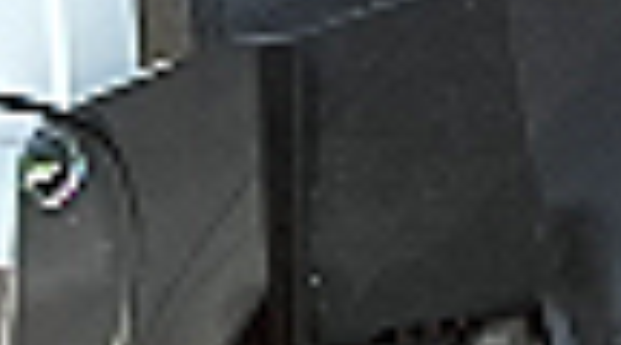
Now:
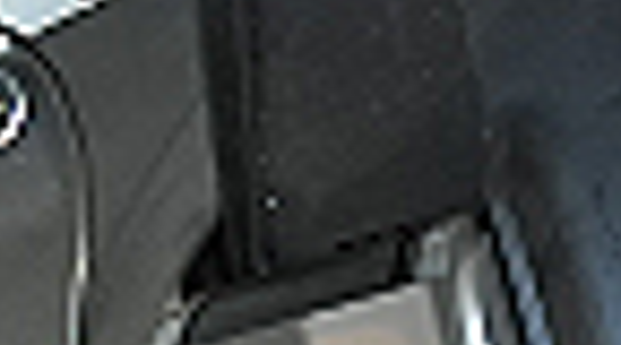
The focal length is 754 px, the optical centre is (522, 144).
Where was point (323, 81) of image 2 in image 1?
[377, 162]
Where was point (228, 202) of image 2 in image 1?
[275, 283]
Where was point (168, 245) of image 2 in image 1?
[212, 320]
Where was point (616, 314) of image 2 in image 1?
out of view
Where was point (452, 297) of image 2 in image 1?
out of view
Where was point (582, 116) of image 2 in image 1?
out of view
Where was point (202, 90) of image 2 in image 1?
[258, 165]
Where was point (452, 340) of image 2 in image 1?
out of view
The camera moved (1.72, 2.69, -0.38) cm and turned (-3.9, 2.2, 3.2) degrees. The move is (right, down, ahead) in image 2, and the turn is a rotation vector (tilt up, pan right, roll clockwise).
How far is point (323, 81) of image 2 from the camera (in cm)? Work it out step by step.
Match in image 1: (377, 162)
Lens distortion: small
With the camera's turn undone = (377, 162) rotated by (3.9, -2.2, -3.2) degrees = (346, 120)
Shift in y = 120 − 81 = 39 px
Pixels from centre = 120 − 144 = -24 px
Depth = (focal length × move down − pixels from centre × move ahead) ÷ shift = (754 × 2.69 − (-24) × (-0.38)) ÷ 39 = (2028.26 − 9.12) ÷ 39 = 2019.14 ÷ 39 = 51.8 cm
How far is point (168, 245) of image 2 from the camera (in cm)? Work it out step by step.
Match in image 1: (212, 320)
Lens distortion: small
With the camera's turn undone = (212, 320) rotated by (3.9, -2.2, -3.2) degrees = (191, 287)
Shift in y = 287 − 245 = 42 px
Pixels from centre = 287 − 144 = 143 px
Depth = (focal length × move down − pixels from centre × move ahead) ÷ shift = (754 × 2.69 − 143 × (-0.38)) ÷ 42 = (2028.26 − (-54.34)) ÷ 42 = 2082.6 ÷ 42 = 49.6 cm
